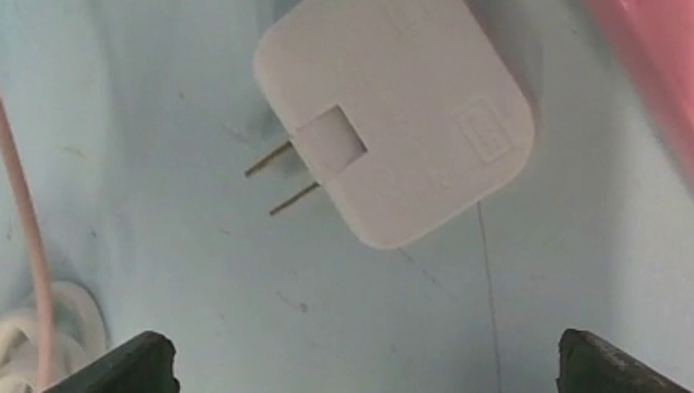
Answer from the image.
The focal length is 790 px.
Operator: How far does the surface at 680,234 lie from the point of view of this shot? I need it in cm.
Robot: 19.4cm, roughly.
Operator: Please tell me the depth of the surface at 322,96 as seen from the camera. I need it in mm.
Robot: Around 202mm.
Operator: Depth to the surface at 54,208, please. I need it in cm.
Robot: The surface at 54,208 sits about 24.8cm away.
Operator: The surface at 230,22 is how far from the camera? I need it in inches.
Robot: Looks like 8.7in.
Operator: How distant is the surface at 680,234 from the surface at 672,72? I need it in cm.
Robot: It's about 5.7cm.
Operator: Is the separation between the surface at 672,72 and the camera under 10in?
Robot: yes
